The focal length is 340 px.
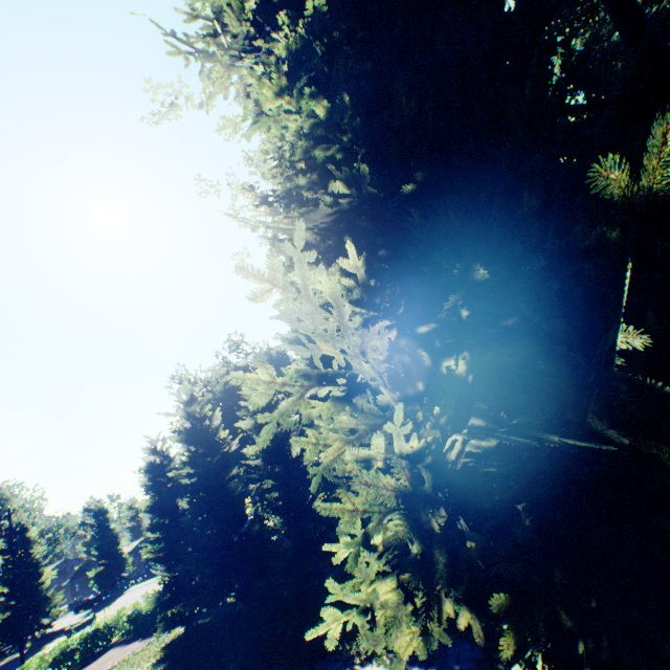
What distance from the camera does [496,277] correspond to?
4.54m

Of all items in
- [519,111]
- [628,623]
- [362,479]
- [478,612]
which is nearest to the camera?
[362,479]

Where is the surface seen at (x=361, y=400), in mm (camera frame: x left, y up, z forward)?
(-481, -1178, 6031)

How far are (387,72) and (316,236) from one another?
3.19 m

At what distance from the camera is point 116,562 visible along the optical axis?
6038 centimetres

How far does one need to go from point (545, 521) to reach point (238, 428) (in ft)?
122

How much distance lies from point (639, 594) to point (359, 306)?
4.85 metres

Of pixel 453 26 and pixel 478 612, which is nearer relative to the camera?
pixel 453 26

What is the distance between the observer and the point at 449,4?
5.19 meters

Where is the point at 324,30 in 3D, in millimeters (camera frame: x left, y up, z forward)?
(211, 5848, 6441)

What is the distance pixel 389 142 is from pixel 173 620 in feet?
87.5

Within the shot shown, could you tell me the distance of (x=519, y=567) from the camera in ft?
11.7

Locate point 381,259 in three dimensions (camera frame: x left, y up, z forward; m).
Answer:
(-0.89, 1.45, 6.39)

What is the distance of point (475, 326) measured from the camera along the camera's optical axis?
5.12 m

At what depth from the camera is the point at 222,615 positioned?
794 inches

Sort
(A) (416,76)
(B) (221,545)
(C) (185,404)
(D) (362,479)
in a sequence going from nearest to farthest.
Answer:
(D) (362,479)
(A) (416,76)
(B) (221,545)
(C) (185,404)

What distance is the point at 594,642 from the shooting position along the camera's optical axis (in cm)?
338

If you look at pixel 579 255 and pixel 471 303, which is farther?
pixel 471 303

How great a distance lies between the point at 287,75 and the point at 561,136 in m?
8.14

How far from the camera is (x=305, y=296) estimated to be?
15.1 ft

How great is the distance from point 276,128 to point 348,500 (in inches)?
289

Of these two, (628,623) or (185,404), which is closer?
(628,623)

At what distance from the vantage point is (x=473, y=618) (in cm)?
563
